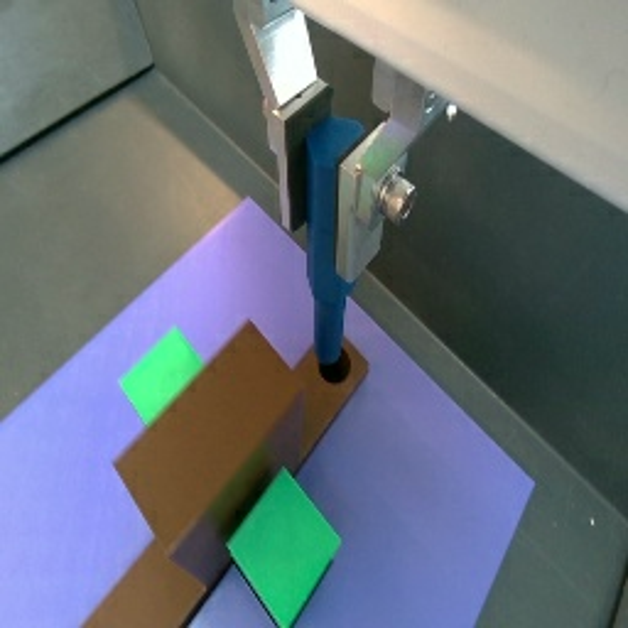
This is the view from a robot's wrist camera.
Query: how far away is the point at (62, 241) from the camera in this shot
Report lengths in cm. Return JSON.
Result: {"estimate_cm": 32.5}
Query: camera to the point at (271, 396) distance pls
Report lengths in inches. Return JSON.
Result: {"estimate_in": 5.4}
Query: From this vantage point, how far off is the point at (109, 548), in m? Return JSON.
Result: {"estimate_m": 0.184}
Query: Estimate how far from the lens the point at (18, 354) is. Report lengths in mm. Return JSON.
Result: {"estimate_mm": 280}
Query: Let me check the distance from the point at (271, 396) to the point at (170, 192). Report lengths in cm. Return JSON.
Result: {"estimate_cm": 26.9}
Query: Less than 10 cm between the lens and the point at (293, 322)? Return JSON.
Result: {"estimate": false}
